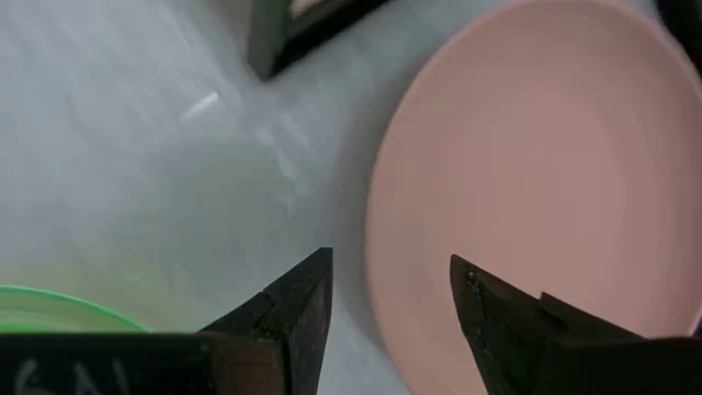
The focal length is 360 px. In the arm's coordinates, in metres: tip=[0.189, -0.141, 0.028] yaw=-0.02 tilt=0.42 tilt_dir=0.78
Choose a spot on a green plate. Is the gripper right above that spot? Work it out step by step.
Green plate: at (55, 313)
Spot straight below the gripper: (344, 235)
Gap right in the image: about -0.106 m
Gap up in the image: about -0.021 m
Image right, in the arm's axes = (cos(yaw), sin(yaw)) = (cos(-0.02), sin(-0.02)) = (1.000, -0.020)
Image up, in the arm's axes = (-sin(yaw), cos(yaw)) = (0.020, 1.000)
Move = gap right * image right + gap up * image up = -0.106 * (1.000, -0.020) + (-0.021) * (0.020, 1.000) = (-0.106, -0.019) m
New position = tip + move = (0.189, -0.141) + (-0.106, -0.019) = (0.083, -0.160) m
Distance to move = sqrt((-0.106)^2 + (-0.019)^2) = 0.108 m
Lined up (within 0.02 m)? 0.108 >= 0.02, so no
